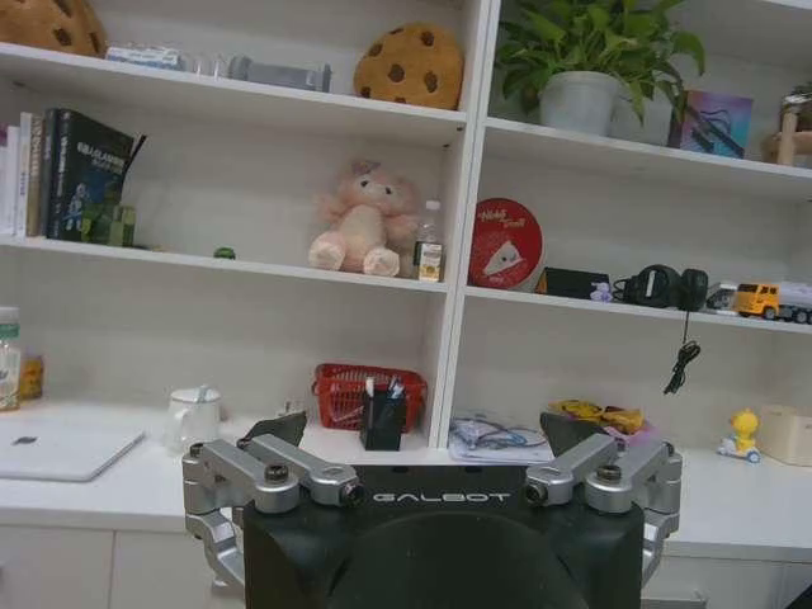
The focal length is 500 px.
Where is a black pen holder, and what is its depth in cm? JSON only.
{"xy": [382, 421], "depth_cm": 99.3}
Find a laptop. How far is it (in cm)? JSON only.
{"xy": [57, 451], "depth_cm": 80.3}
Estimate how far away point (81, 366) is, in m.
1.189
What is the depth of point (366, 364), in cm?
126.2
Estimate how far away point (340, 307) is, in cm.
124.3
